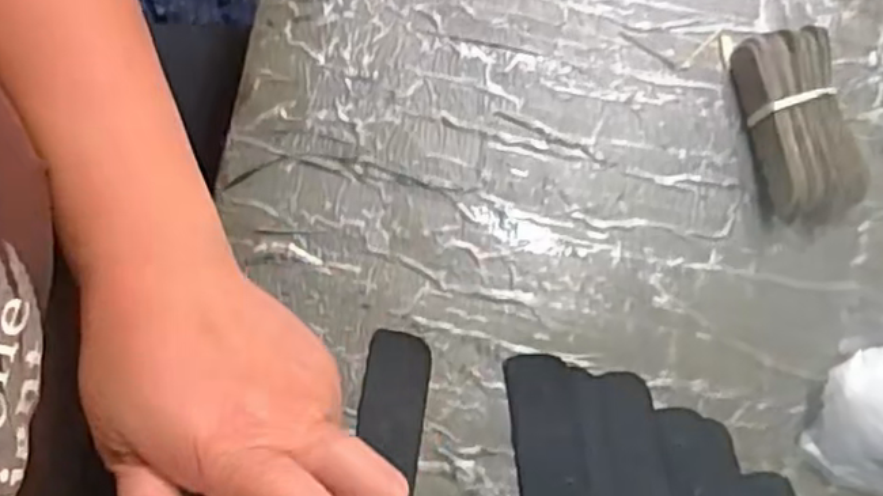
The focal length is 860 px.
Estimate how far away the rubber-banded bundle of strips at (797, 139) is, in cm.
41.1
